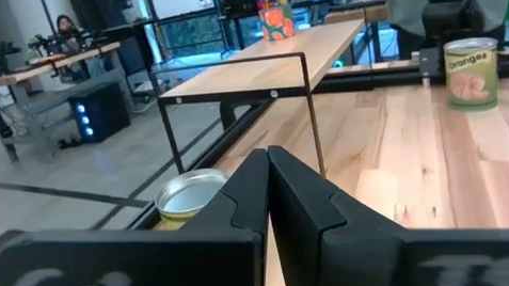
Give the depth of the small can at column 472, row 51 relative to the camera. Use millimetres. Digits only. 505
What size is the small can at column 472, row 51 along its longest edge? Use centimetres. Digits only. 11.0
